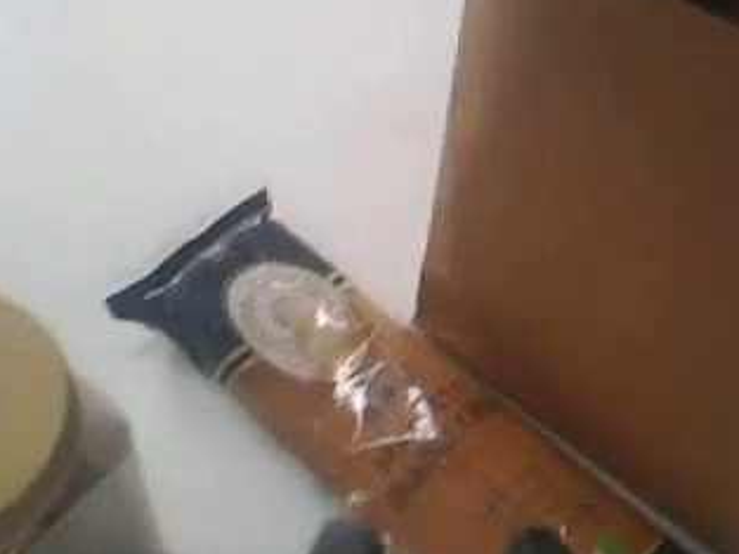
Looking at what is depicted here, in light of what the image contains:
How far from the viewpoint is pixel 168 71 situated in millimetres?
651

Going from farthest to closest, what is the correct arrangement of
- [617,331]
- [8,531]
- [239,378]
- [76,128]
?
[76,128] → [239,378] → [617,331] → [8,531]

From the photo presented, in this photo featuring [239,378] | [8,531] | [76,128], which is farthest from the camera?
[76,128]

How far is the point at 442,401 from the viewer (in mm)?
505

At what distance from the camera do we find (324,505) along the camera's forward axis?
1.675ft

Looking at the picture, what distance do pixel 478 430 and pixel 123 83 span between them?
0.948 feet

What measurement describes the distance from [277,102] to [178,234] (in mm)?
103

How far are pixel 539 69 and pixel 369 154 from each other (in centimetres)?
27.4

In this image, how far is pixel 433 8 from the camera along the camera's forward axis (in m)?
0.687

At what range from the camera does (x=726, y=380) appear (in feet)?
1.298

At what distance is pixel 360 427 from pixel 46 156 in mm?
235

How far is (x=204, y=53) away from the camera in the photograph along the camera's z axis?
0.660m

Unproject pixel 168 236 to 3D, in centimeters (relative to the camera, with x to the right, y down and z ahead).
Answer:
(-9.9, -2.0, 58.6)

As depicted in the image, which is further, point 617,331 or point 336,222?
point 336,222

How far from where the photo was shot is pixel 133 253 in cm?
58.1

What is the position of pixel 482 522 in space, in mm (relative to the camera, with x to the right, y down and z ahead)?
(47, 102, 476)

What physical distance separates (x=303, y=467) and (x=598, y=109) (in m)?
0.241

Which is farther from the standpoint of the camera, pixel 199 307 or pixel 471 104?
pixel 199 307

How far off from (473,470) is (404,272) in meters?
0.129

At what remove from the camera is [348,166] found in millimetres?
619

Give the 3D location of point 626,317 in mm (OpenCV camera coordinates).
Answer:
(92, 14, 409)

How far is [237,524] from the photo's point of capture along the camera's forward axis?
0.505 m
